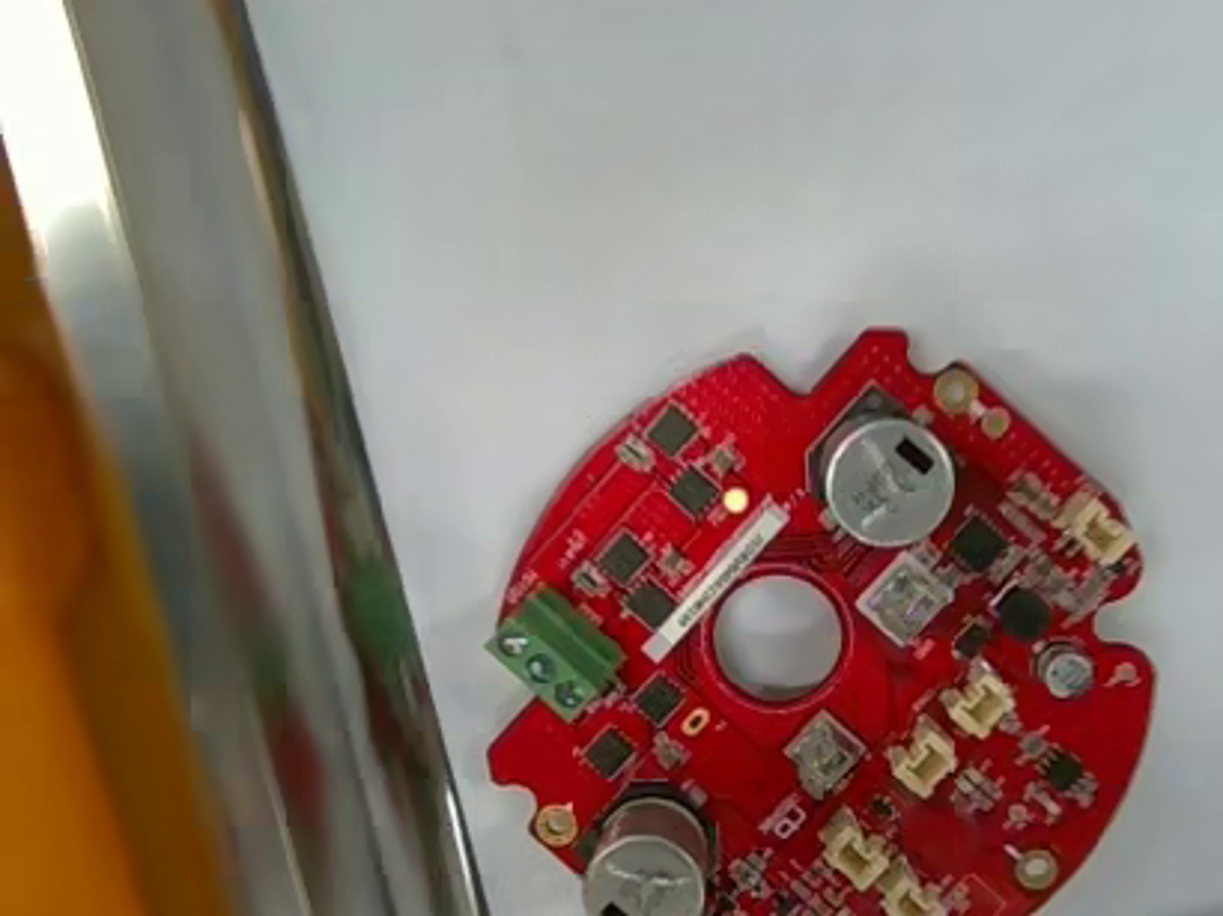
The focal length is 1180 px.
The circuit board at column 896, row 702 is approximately 3 inches in width.
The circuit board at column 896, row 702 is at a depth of 7 inches.
